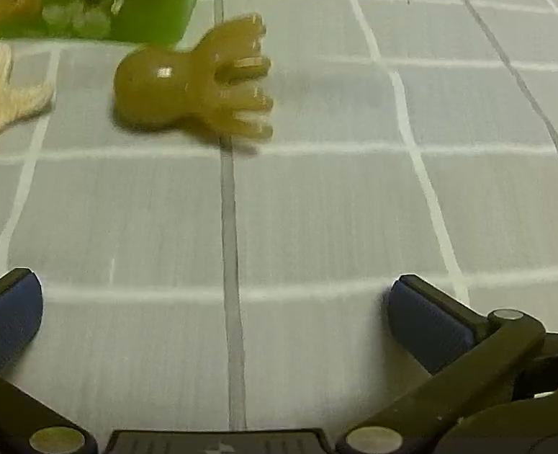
- Between the point at <315, 189> and the point at <164, 259>, how far is it? Report lengths in metres. No need to be exact.
- 0.06 metres
- In terms of depth, which comes first from the camera: the point at <315, 189> or the point at <436, 405>?
- The point at <436, 405>
- Am I right that the point at <80, 190> is closer to the camera than the point at <302, 0>, or not?
- Yep
